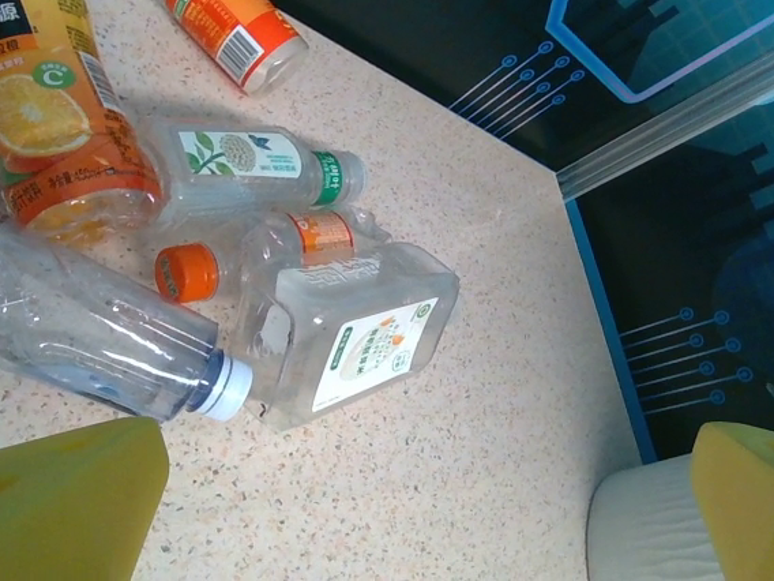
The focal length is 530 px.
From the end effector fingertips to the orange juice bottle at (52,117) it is 9 inches.
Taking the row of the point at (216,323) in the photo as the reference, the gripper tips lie below it.
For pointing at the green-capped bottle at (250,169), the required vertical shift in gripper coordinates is down.
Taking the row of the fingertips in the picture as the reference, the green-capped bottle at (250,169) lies above it.
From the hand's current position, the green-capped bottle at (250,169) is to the left.
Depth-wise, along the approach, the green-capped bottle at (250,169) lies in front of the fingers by 9 inches.
